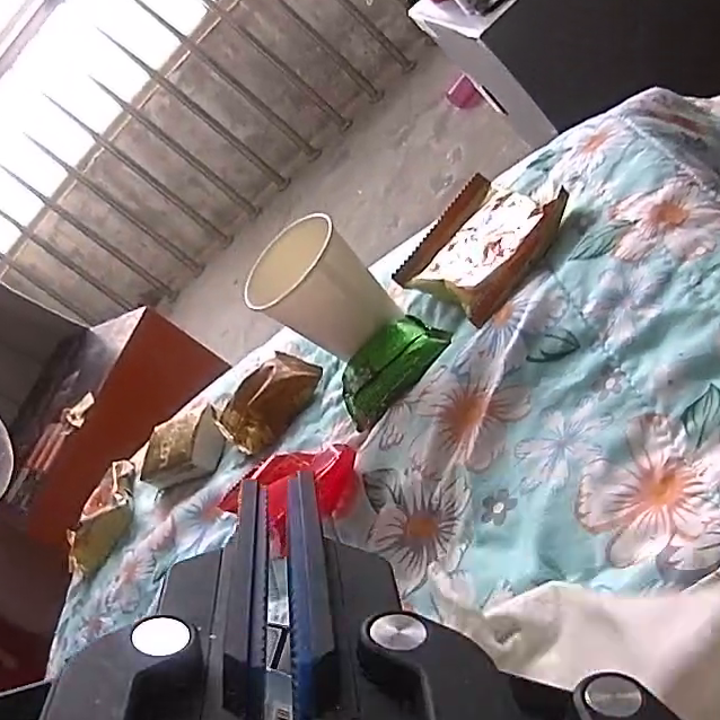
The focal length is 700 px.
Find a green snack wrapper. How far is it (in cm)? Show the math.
Pixel: (405, 347)
Endpoints: (347, 407), (427, 326)
Span in pixels = sqrt((427 - 347)^2 + (407 - 326)^2) = 114 px
Real span ≈ 6.8 cm
Distance from the camera = focal length * real span / span in pixels = 700 * 6.8 / 114 = 41.8 cm
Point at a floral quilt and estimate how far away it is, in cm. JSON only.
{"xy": [669, 413], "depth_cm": 25.4}
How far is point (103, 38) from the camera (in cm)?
210.7
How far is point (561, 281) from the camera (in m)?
0.343
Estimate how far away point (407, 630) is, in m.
0.076
